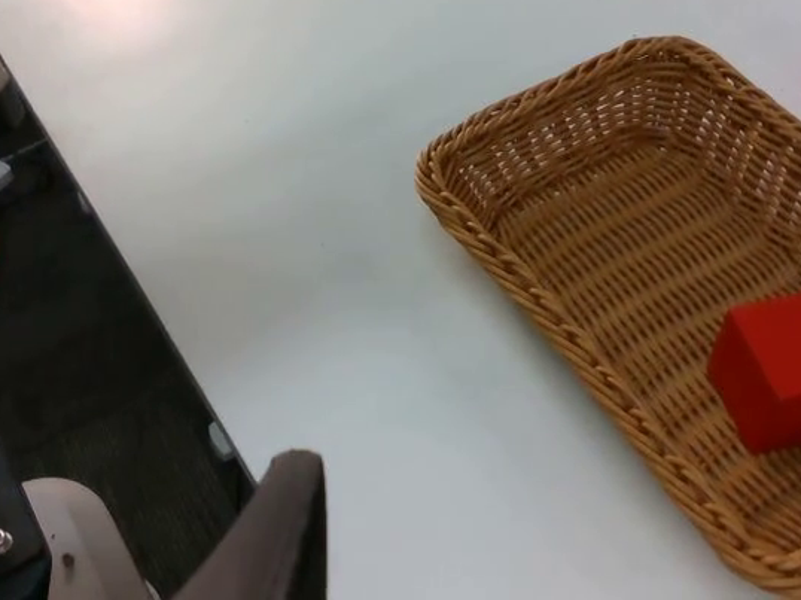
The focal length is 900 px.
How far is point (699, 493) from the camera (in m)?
0.350
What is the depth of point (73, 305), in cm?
153.6
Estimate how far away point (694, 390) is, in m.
0.435
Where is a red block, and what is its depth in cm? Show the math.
Position in the image: (774, 369)
Edge pixels: (767, 301), (796, 444)
Size in pixels = √((796 − 767)² + (444 − 301)²) = 146 px
True size ≈ 6.5 cm
Depth = focal length × true size / size in pixels = 900 × 6.5 / 146 = 40.1 cm
